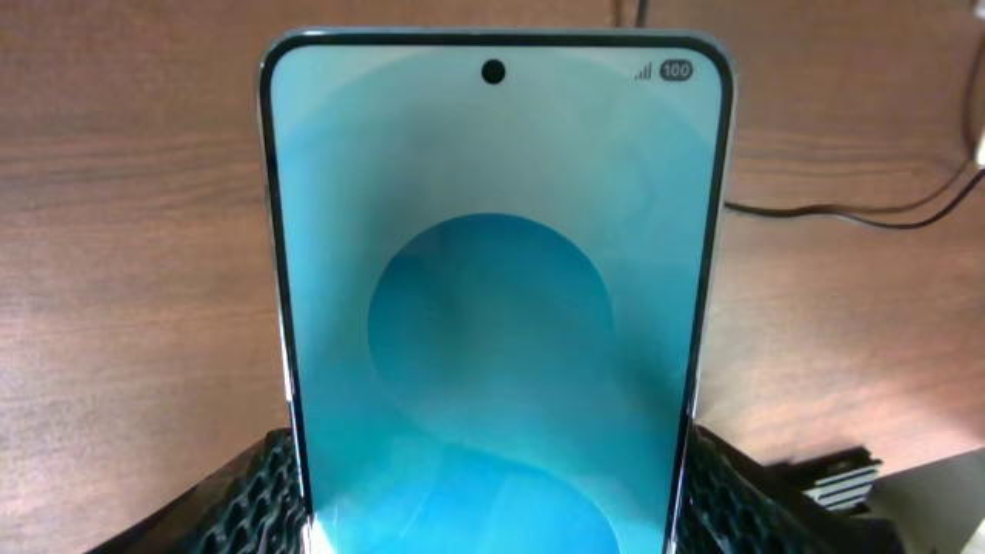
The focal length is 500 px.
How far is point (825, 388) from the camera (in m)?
0.477
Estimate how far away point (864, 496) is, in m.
0.564
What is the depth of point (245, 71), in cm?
22.1
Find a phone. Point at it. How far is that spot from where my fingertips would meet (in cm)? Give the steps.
Where the fingertips would meet: at (488, 454), depth ~ 9.5 cm
Phone: at (497, 159), depth ~ 7.6 cm
Forward = object depth - fingertip depth = 7.6 - 9.5 = -1.9 cm
Right of the fingertips ~ 0.2 cm
Down from the fingertips ~ -5.2 cm
Straight-line distance = sqrt(forward**2 + right**2 + down**2) = sqrt((-1.9)**2 + 0.2**2 + (-5.2)**2) = 5.5 cm
